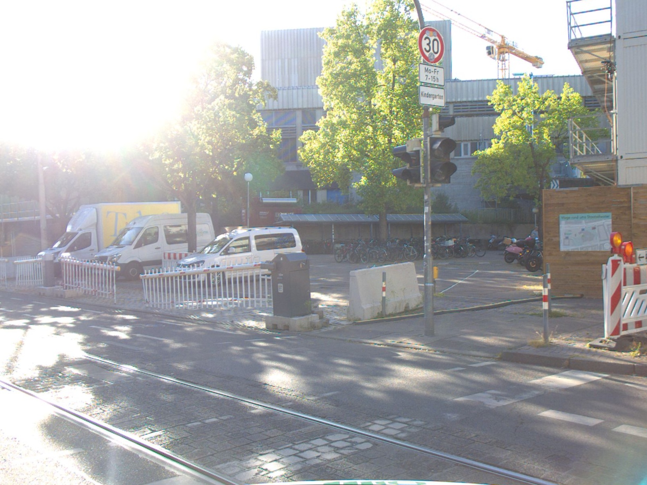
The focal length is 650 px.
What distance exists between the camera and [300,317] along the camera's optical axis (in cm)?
1277

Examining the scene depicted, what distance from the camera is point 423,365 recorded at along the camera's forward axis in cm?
853

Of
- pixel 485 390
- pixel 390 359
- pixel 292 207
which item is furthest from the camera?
pixel 292 207

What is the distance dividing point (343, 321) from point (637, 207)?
23.4 ft

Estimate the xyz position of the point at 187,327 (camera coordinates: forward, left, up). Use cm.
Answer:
(1343, 277, -165)

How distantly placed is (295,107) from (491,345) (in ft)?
187

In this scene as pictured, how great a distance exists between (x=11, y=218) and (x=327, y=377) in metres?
45.8

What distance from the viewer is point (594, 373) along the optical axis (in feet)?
25.3

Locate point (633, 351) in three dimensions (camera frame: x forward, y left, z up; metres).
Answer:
(8.34, -4.00, -1.34)

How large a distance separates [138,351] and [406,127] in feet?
93.8

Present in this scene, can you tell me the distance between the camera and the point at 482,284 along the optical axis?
1901cm

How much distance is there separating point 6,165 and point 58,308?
54.7 ft

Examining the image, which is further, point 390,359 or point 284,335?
point 284,335

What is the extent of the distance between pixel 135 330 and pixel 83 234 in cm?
2022

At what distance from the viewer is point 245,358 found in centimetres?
923

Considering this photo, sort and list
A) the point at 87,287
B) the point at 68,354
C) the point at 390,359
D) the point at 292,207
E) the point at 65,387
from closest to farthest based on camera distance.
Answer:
1. the point at 65,387
2. the point at 390,359
3. the point at 68,354
4. the point at 87,287
5. the point at 292,207

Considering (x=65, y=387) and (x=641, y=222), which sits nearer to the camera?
(x=65, y=387)

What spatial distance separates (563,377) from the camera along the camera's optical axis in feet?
24.4

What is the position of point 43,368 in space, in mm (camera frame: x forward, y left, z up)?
(8862, 3754, -1610)

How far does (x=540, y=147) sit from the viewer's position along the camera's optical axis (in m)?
43.2

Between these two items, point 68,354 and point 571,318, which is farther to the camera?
point 571,318

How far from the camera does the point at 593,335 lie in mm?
9800

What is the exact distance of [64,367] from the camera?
8.90m
